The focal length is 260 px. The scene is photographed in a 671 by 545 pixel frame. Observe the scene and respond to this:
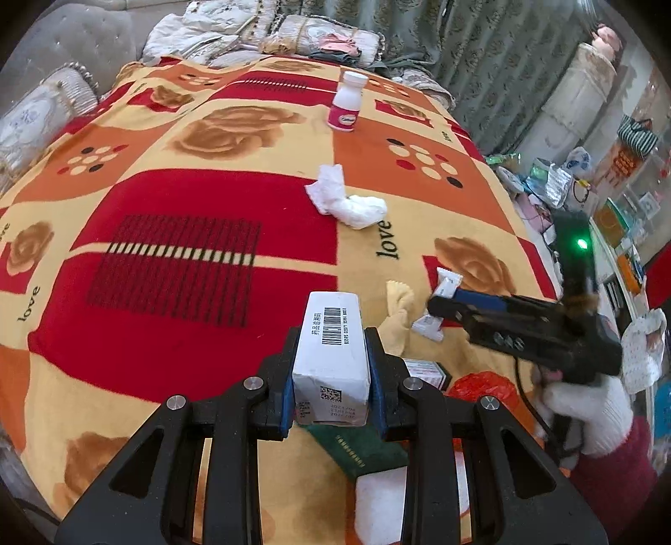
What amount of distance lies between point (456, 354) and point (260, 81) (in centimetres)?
67.1

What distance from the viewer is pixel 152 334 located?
0.161m

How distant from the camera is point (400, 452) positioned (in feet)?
0.497

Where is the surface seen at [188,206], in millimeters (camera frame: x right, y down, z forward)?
(-151, -71, 235)

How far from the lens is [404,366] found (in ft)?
0.295

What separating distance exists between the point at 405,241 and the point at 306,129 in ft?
0.799

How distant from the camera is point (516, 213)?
17.35 inches

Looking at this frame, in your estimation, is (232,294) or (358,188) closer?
(232,294)

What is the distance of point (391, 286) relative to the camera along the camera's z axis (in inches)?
9.44

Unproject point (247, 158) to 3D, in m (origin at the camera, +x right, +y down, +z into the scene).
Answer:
(-0.109, -0.149, 0.297)

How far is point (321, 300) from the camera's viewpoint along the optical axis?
0.427 ft

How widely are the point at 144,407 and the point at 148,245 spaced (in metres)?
0.147

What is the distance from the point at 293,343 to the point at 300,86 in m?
0.625

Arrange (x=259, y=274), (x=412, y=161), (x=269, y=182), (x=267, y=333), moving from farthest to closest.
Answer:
(x=412, y=161) → (x=269, y=182) → (x=259, y=274) → (x=267, y=333)

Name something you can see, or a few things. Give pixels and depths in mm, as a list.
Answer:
- blanket [176,260]: 200 mm
- white barcoded cardboard box [331,356]: 94 mm

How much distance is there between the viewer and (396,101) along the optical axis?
0.599m

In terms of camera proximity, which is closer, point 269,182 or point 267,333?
point 267,333

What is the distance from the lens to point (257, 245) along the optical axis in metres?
0.231
